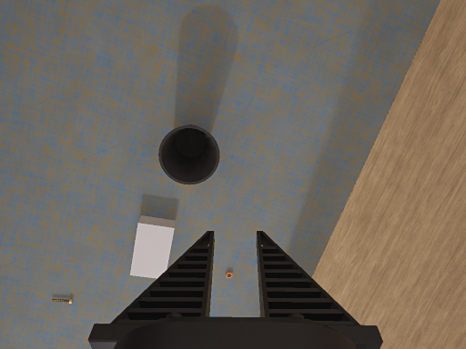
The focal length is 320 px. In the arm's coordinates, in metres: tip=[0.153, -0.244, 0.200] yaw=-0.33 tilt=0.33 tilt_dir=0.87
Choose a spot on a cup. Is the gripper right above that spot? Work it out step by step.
Cup: pixel (188, 154)
Spot straight below the gripper: (210, 141)
Offset right in the image ≈ -0.028 m
Offset up in the image ≈ -0.026 m
Image right, in the arm's axes = (cos(yaw), sin(yaw)) = (cos(-0.33), sin(-0.33)) = (0.946, -0.324)
Image up, in the arm's axes = (-sin(yaw), cos(yaw)) = (0.324, 0.946)
Move = offset right × image right + offset up × image up = -0.028 × (0.946, -0.324) + (-0.026) × (0.324, 0.946) = (-0.035, -0.016) m
Goal = tip + move = (0.153, -0.244) + (-0.035, -0.016) = (0.118, -0.260) m
Distance to move = √((-0.035)² + (-0.016)²) = 0.038 m
Lined up (within 0.02 m)? 0.038 ≥ 0.02, so no
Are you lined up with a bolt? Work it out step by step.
Bolt: pixel (63, 300)
Spot straight below the gripper: (210, 141)
Offset right in the image ≈ -0.221 m
Offset up in the image ≈ -0.241 m
Image right, in the arm's axes = (cos(yaw), sin(yaw)) = (cos(-0.33), sin(-0.33)) = (0.946, -0.324)
Image up, in the arm's axes = (-sin(yaw), cos(yaw)) = (0.324, 0.946)
Move = offset right × image right + offset up × image up = -0.221 × (0.946, -0.324) + (-0.241) × (0.324, 0.946) = (-0.287, -0.156) m
Goal = tip + move = (0.153, -0.244) + (-0.287, -0.156) = (-0.134, -0.400) m
Distance to move = √((-0.287)² + (-0.156)²) = 0.327 m
Lined up (within 0.02 m)? 0.327 ≥ 0.02, so no
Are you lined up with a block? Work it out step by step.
Block: pixel (152, 246)
Spot straight below the gripper: (210, 141)
Offset right in the image ≈ -0.083 m
Offset up in the image ≈ -0.150 m
Image right, in the arm's axes = (cos(yaw), sin(yaw)) = (cos(-0.33), sin(-0.33)) = (0.946, -0.324)
Image up, in the arm's axes = (-sin(yaw), cos(yaw)) = (0.324, 0.946)
Move = offset right × image right + offset up × image up = -0.083 × (0.946, -0.324) + (-0.150) × (0.324, 0.946) = (-0.127, -0.115) m
Goal = tip + move = (0.153, -0.244) + (-0.127, -0.115) = (0.026, -0.359) m
Distance to move = √((-0.127)² + (-0.115)²) = 0.171 m
Lined up (within 0.02 m)? 0.171 ≥ 0.02, so no
